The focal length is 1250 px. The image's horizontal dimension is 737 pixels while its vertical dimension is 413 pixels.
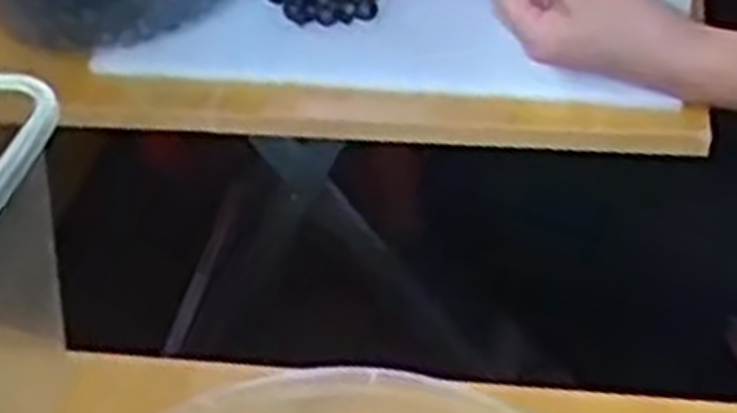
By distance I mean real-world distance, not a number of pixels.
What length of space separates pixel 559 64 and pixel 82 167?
0.469m

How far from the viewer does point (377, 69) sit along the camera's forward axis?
0.783m

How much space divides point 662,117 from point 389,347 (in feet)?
1.516

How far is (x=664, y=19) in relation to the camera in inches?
27.50

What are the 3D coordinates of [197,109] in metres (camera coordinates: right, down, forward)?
(-0.107, -0.061, 0.780)

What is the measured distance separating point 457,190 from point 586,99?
9.8cm

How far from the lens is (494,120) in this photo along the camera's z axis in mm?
729

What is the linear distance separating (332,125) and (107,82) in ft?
0.551

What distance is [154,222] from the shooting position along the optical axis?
42.21 inches

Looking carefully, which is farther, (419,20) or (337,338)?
(337,338)

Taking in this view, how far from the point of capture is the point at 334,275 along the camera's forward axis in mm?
1070

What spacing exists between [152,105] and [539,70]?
0.816 ft

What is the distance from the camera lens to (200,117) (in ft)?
2.514

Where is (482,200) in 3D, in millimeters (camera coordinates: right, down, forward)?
(71, -4, 784)

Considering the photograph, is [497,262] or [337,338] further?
[337,338]

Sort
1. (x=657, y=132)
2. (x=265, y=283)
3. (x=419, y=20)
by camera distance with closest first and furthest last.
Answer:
(x=657, y=132), (x=419, y=20), (x=265, y=283)

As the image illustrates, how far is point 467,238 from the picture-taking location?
2.701 feet

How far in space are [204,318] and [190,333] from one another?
0.080 feet

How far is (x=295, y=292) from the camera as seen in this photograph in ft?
3.601

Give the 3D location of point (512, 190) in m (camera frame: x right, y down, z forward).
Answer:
(0.087, -0.010, 0.767)

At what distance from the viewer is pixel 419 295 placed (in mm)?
1062

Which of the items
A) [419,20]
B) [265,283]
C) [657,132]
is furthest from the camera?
[265,283]
